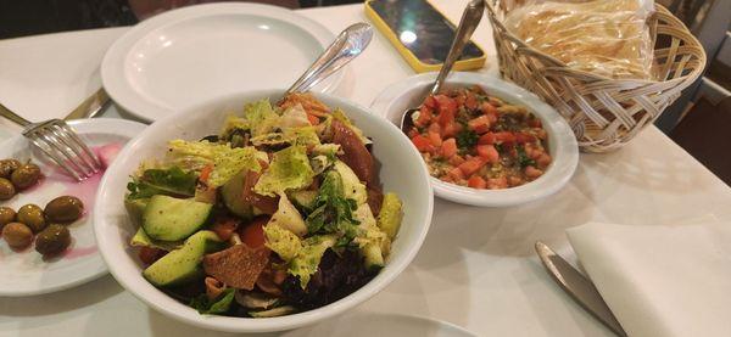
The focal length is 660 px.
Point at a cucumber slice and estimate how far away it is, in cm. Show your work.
Position in the image: (183, 260)
Edges: (150, 282), (217, 237)
Size in pixels = sqrt((217 - 150)^2 + (282 - 237)^2) = 81 px
Physical size ≈ 4.2 cm
Distance = focal length * physical size / size in pixels = 660 * 4.2 / 81 = 34.2 cm
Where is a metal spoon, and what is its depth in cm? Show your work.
Position in the image: (335, 56)
Edges: (284, 95), (369, 26)
Size in pixels = sqrt((369 - 284)^2 + (95 - 26)^2) = 109 px
Physical size ≈ 8.9 cm
Distance = focal length * physical size / size in pixels = 660 * 8.9 / 109 = 53.9 cm
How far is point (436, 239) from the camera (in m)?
0.472
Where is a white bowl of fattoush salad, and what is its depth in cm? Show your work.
Position in the image: (262, 212)
Edges: (96, 229), (430, 192)
Size in pixels = sqrt((430 - 96)^2 + (229 - 192)^2) = 336 px
Physical size ≈ 19.0 cm
Distance = focal length * physical size / size in pixels = 660 * 19.0 / 336 = 37.3 cm
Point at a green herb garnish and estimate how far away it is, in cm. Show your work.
Position in the image: (333, 209)
Edges: (329, 170), (335, 231)
Size in pixels = sqrt((335 - 329)^2 + (231 - 170)^2) = 61 px
Physical size ≈ 3.4 cm
Distance = focal length * physical size / size in pixels = 660 * 3.4 / 61 = 36.8 cm
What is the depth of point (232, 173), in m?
0.374
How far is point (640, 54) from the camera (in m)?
0.543
